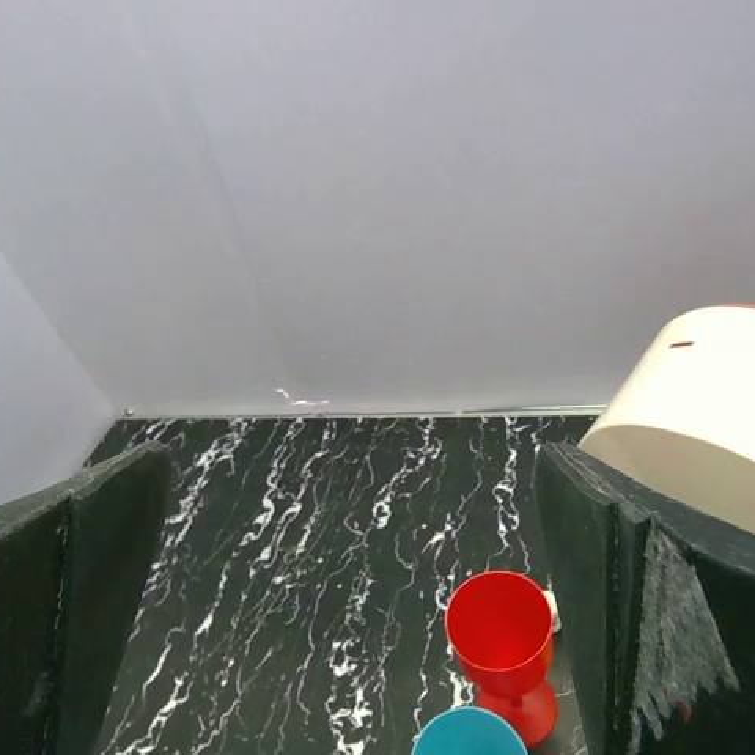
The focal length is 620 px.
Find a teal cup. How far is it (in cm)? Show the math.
Pixel: (466, 730)
Opposite edges: (422, 730), (513, 730)
Size in pixels = 513 - 422 = 91 px
Actual size ≈ 6.4 cm
Distance = focal length * actual size / size in pixels = 620 * 6.4 / 91 = 43.6 cm
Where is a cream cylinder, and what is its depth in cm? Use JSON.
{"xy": [749, 416], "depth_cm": 45.9}
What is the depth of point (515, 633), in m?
0.52
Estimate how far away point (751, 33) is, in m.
0.55
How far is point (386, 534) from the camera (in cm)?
77.4
